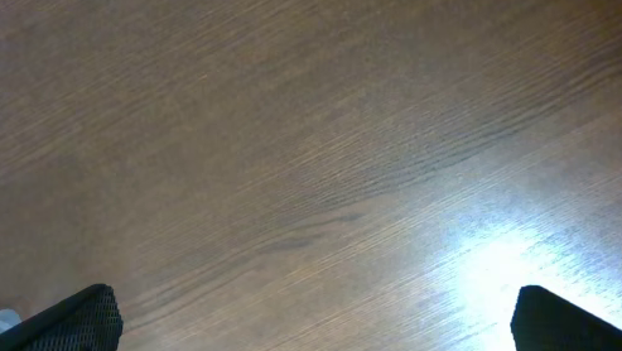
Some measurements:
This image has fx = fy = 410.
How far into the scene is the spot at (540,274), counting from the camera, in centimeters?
38 centimeters.

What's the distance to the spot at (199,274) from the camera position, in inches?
15 inches.

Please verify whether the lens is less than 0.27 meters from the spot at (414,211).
No.

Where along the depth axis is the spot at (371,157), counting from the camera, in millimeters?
357 millimeters.

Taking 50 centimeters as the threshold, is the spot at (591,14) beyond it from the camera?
No.

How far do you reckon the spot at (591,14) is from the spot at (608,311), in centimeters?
27 centimeters.

